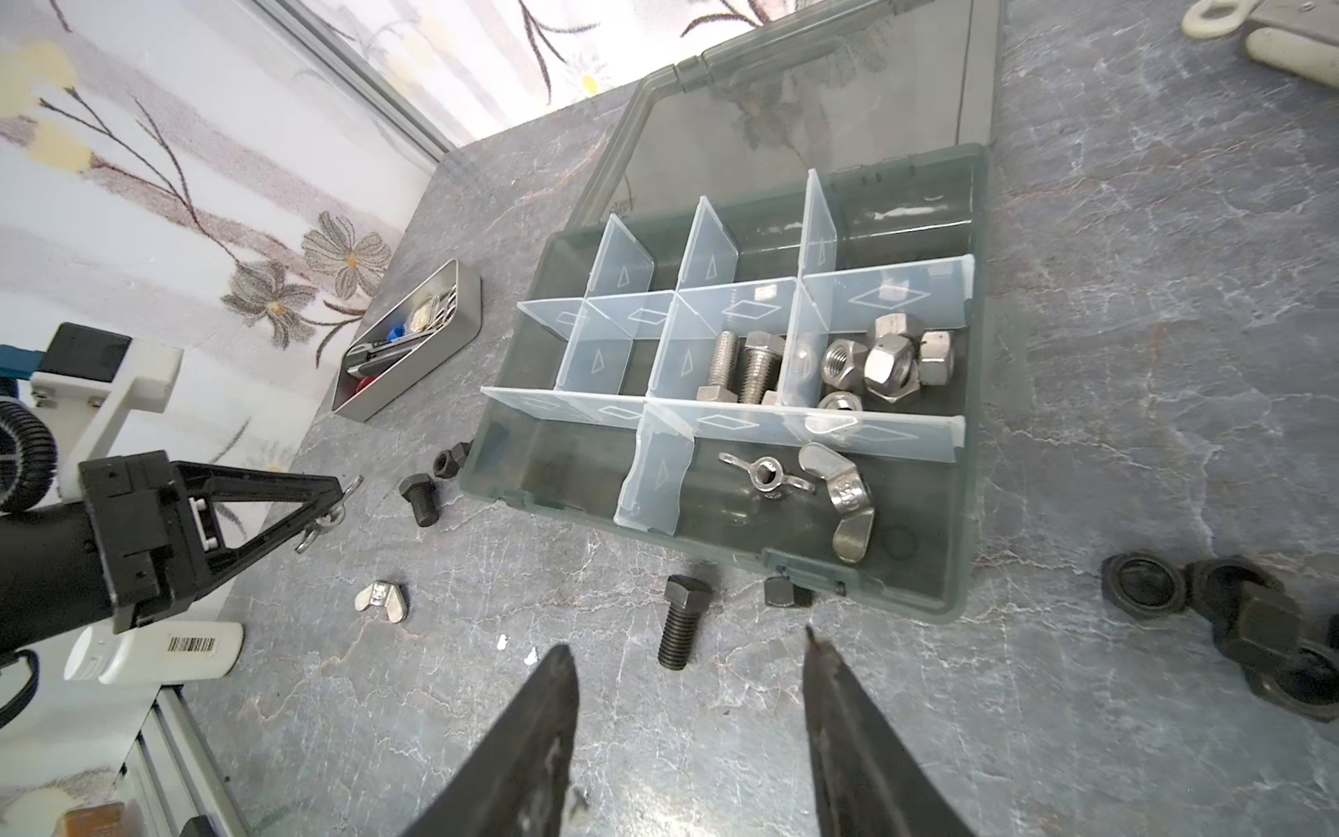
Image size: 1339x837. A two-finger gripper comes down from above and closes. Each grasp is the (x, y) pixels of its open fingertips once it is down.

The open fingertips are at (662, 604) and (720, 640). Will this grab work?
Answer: Yes

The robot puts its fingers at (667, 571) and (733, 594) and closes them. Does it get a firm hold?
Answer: No

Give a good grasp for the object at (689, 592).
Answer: [[658, 612], [725, 636]]

